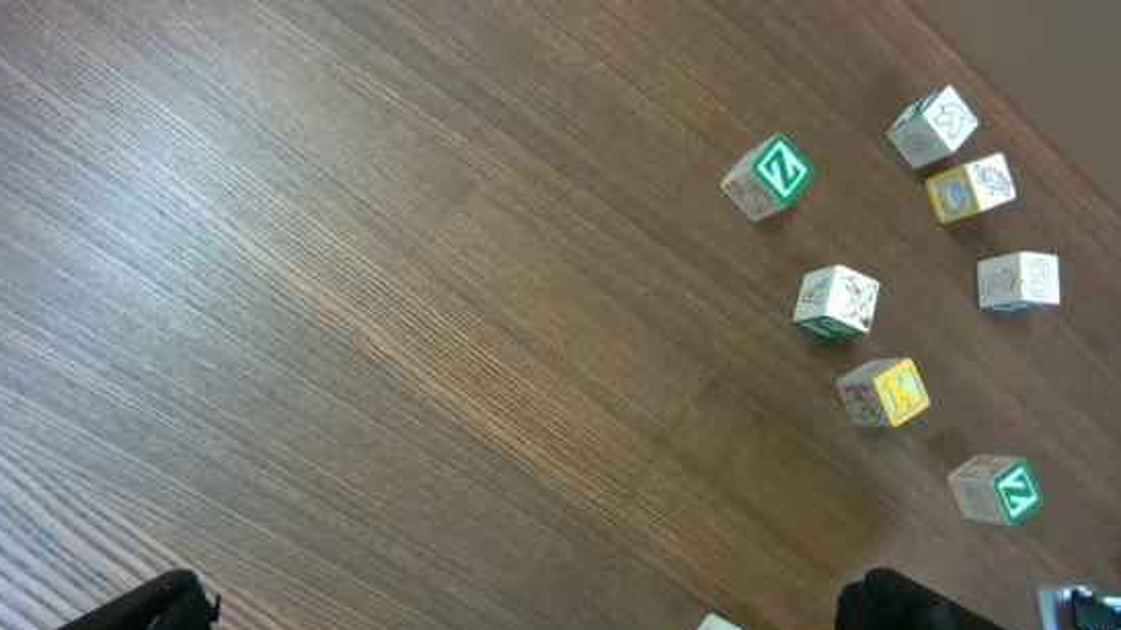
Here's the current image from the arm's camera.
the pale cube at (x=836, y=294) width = 4 centimetres
